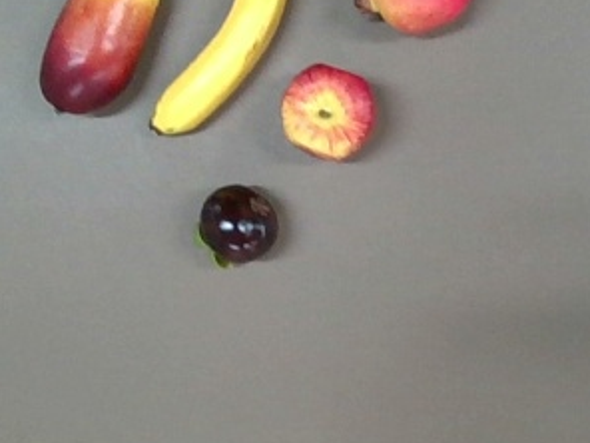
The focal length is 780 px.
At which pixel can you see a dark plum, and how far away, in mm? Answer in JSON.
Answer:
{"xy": [240, 222], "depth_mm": 579}

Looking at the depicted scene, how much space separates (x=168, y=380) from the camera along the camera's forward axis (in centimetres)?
65.4

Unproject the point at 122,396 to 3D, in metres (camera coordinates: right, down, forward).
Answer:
(-0.144, 0.147, 0.660)

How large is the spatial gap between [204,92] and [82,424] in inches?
11.85

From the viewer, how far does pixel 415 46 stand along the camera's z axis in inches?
23.70

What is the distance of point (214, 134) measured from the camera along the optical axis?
0.629 m

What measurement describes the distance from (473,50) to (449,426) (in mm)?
304

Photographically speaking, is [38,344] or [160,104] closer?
[160,104]

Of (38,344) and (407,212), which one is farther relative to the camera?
(38,344)

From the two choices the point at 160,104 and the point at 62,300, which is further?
the point at 62,300

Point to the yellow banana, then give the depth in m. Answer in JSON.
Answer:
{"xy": [232, 14], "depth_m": 0.583}

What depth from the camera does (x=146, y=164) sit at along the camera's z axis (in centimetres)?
63.8

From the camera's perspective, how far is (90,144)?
642 millimetres

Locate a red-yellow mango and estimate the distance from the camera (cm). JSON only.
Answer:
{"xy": [96, 38], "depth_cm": 57.8}

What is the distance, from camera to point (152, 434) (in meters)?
0.660

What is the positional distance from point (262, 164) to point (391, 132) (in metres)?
0.107

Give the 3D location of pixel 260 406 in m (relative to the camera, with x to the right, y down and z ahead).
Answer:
(-0.028, 0.154, 0.646)

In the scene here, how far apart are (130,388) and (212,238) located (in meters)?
0.165

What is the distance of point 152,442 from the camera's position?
66.1 cm

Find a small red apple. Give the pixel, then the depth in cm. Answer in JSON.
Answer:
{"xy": [325, 112], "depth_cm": 55.5}

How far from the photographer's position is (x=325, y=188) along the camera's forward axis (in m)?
0.622
